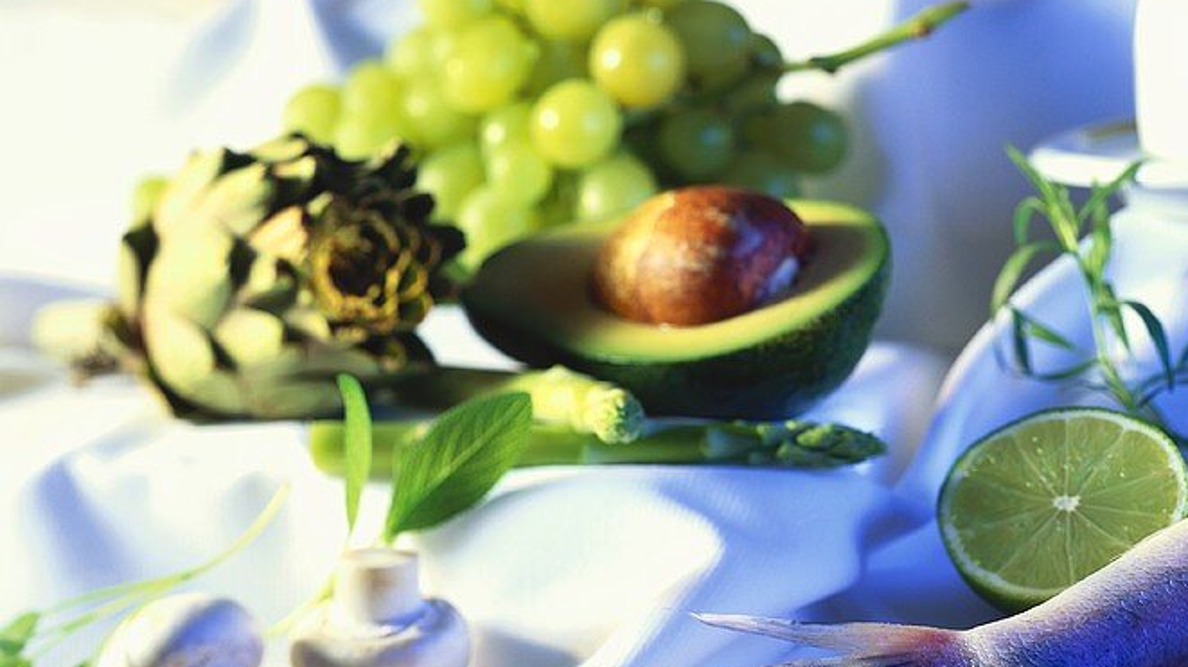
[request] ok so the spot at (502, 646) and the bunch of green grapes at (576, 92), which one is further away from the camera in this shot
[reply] the bunch of green grapes at (576, 92)
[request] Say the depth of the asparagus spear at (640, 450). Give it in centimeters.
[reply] about 87.7 cm
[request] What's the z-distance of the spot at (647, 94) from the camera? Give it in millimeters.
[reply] about 1013 mm
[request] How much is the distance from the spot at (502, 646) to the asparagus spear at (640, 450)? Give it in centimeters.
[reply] about 6.1 cm
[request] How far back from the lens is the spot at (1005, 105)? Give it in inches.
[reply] about 42.0 in
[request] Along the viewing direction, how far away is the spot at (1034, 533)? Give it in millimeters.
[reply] about 825 mm
